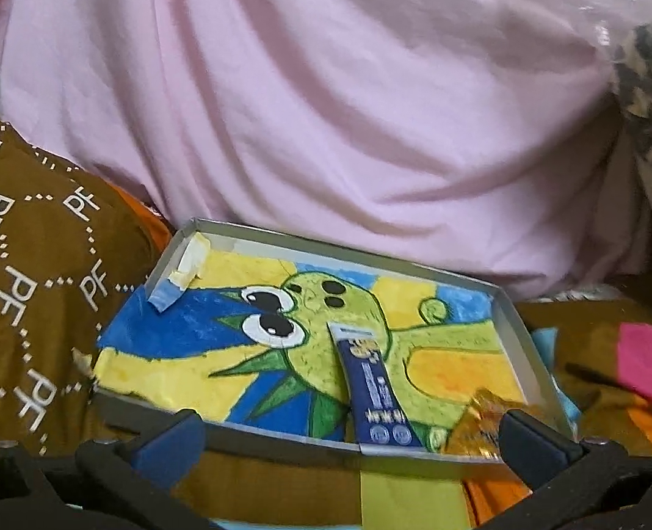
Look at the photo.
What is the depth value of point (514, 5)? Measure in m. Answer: Approx. 0.447 m.
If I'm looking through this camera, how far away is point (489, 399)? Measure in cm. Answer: Approx. 36.9 cm.
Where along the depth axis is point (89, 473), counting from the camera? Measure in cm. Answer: Approx. 7.7 cm.
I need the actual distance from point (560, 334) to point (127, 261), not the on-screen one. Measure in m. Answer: Approx. 0.397 m.
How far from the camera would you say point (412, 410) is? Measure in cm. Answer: Approx. 34.3 cm.
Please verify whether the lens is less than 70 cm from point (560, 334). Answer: Yes.
